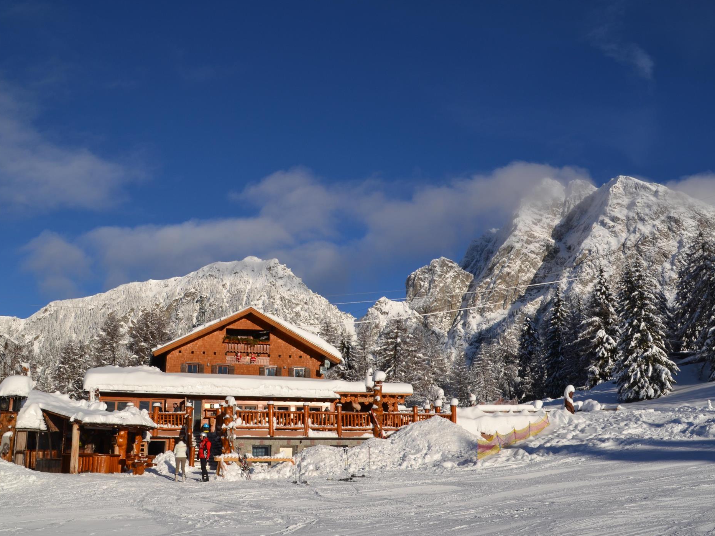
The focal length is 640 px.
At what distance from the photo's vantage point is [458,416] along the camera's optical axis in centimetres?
2734

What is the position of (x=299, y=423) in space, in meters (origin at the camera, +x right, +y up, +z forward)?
(-2.37, -6.36, 26.14)

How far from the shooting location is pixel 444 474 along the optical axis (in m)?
18.0

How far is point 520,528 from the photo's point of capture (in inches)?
362

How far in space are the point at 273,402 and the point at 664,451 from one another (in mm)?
18564

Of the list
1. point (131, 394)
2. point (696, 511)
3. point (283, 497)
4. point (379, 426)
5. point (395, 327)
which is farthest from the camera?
point (395, 327)

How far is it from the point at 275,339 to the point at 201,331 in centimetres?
430

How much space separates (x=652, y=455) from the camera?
17.3 metres

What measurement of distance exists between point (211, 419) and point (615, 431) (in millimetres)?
15521

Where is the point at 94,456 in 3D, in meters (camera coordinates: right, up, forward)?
(-8.67, -6.23, 21.06)

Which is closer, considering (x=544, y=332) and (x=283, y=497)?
(x=283, y=497)

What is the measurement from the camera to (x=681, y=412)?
918 inches

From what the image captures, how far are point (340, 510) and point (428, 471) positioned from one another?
7682 mm

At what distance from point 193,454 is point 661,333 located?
2967cm

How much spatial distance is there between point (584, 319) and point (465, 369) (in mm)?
25260

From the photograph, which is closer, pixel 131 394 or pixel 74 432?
pixel 74 432

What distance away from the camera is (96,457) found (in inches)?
830

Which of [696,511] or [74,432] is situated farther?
[74,432]

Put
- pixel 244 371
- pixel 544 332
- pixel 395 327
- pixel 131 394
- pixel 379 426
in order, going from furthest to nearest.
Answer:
pixel 544 332
pixel 395 327
pixel 244 371
pixel 131 394
pixel 379 426

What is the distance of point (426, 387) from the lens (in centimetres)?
5676

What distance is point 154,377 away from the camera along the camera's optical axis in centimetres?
3029

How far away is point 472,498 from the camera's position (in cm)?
1288

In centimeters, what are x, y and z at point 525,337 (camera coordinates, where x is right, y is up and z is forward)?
(1813, -753, 6921)
